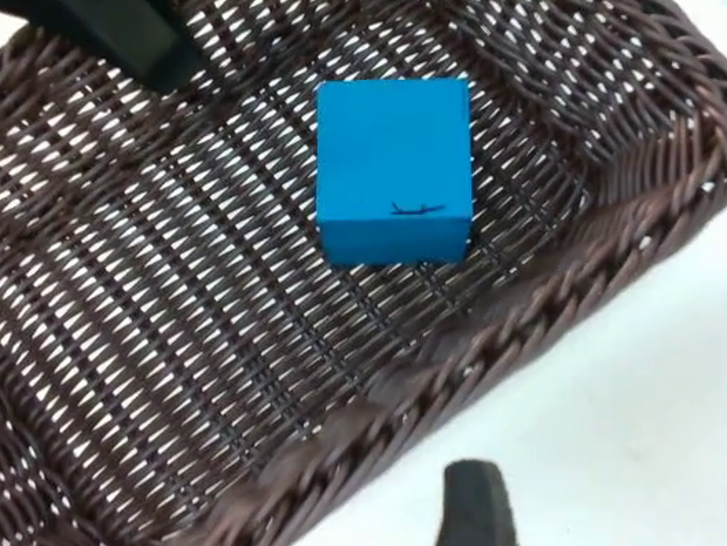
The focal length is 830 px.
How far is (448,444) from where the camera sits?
47.0 cm

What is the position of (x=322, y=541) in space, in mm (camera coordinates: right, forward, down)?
(-22, 451, 145)

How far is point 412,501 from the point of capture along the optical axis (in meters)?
0.458

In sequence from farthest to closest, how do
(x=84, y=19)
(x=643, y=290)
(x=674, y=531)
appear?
(x=643, y=290)
(x=674, y=531)
(x=84, y=19)

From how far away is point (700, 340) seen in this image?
1.610 feet

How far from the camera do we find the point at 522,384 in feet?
1.587

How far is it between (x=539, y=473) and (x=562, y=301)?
0.230 meters

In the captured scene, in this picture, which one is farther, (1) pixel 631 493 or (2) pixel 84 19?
(1) pixel 631 493

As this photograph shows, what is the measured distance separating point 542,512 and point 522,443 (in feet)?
0.126

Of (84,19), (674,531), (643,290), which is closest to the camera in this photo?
(84,19)

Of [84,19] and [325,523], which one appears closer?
[84,19]

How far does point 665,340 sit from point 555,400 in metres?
0.076

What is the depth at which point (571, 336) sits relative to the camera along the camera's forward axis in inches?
19.49

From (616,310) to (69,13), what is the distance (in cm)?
35.1

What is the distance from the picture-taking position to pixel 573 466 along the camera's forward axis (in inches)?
18.18

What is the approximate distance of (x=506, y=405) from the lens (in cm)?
47.9

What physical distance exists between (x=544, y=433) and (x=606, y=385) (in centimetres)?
4.7

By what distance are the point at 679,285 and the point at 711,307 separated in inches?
0.86

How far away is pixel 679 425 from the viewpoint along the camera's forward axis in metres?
0.469

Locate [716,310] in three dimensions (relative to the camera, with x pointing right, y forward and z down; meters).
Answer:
(0.209, 0.498, 0.022)

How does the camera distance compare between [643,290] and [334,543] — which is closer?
[334,543]

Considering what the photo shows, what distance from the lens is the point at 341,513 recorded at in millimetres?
457

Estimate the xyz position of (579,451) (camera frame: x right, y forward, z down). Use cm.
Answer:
(12.0, 46.5, 10.0)
